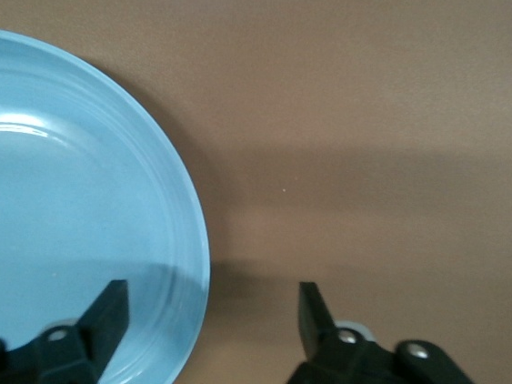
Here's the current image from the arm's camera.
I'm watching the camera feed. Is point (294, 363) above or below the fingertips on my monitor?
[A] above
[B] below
B
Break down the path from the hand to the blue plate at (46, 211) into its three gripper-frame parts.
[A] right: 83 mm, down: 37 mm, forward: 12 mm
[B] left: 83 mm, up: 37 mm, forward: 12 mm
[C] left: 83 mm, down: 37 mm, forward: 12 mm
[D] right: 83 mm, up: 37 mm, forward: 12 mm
B
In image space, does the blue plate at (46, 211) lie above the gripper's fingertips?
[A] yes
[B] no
A
